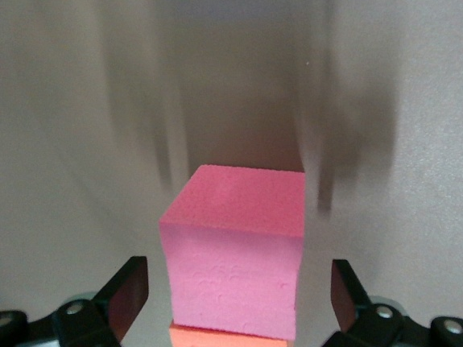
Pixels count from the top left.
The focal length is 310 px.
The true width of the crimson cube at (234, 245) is 58 mm.
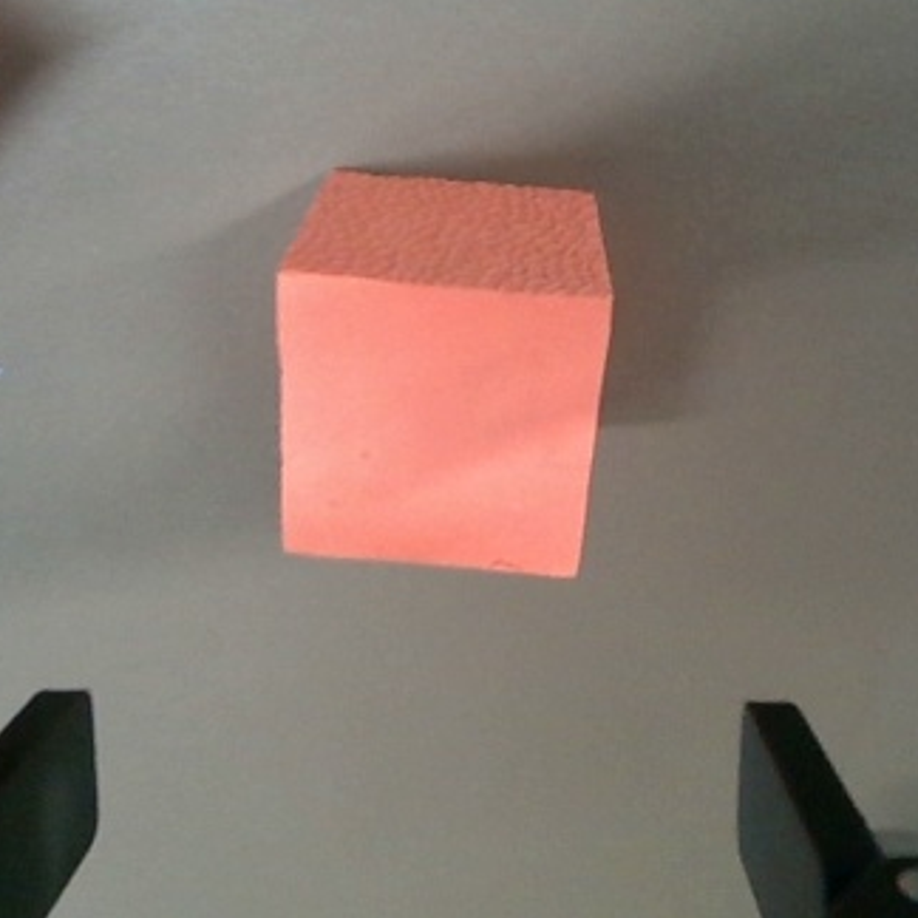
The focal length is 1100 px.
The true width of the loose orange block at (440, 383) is 60 mm.
